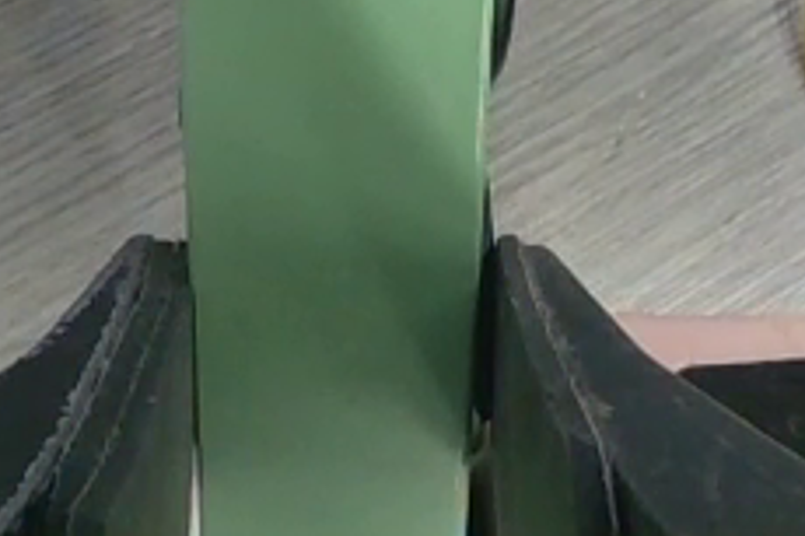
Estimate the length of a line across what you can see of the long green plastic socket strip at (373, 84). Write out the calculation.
True size ≈ 2.7 cm
Edge pixels: (183, 84), (484, 84)
Apparent size = 484 − 183 = 301 px
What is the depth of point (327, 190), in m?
0.127
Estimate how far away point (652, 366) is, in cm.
10.3
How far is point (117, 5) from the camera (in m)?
0.218
